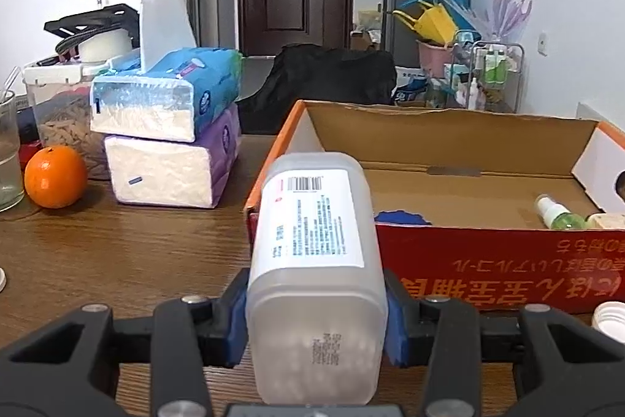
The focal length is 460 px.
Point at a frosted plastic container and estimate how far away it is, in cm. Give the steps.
Location: (318, 307)
Edges: (249, 278), (383, 278)
Span in pixels = 383 - 249 = 134 px
Actual span ≈ 3.6 cm
Distance = focal length * actual span / span in pixels = 460 * 3.6 / 134 = 12.4 cm
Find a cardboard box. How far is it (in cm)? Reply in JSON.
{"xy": [468, 171], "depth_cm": 47.5}
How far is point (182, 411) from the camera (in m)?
0.059
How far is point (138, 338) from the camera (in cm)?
9.3
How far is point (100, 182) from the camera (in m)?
0.449
